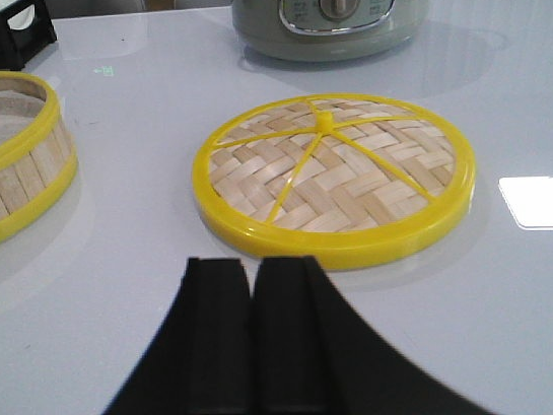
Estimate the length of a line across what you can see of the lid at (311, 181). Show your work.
True size ~ 20.8 cm
Endpoints: (193, 181), (475, 181)
Size in the image = 475 - 193 = 282 px
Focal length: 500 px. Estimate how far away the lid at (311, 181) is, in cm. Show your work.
Distance = focal length * true size / size in the image = 500 * 20.8 / 282 = 36.9 cm
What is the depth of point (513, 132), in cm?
43.9
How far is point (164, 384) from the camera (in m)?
0.072
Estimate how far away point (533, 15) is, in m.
0.668
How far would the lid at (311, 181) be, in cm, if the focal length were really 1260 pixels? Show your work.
Distance = focal length * true size / size in the image = 1260 * 20.8 / 282 = 92.9 cm
